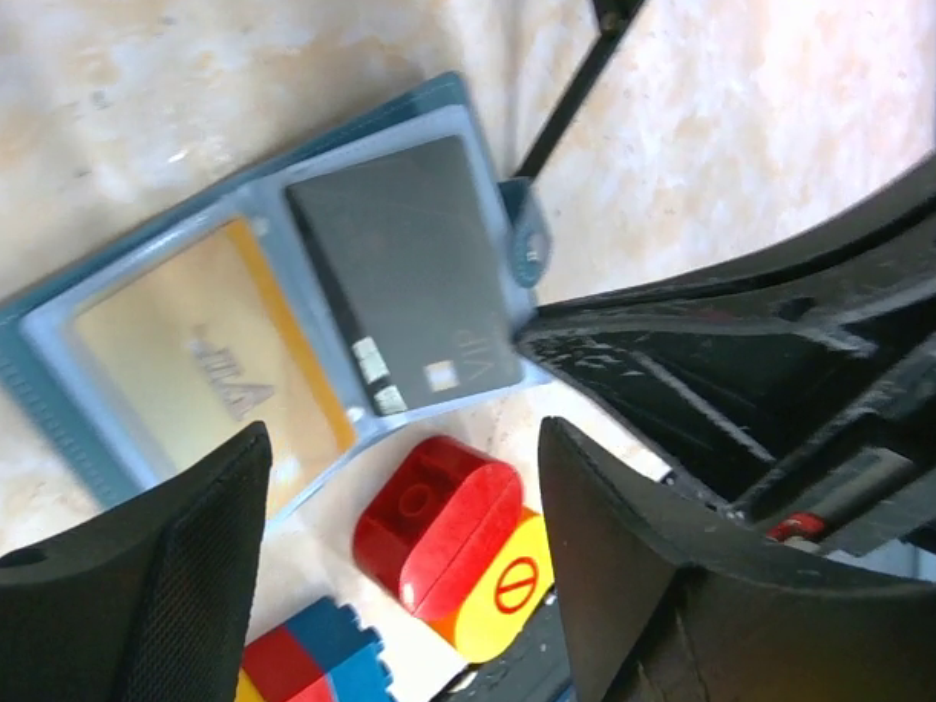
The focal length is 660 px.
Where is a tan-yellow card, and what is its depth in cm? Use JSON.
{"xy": [193, 336], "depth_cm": 18.4}
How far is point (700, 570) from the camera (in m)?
0.068
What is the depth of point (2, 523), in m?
0.175
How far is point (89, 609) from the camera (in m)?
0.062
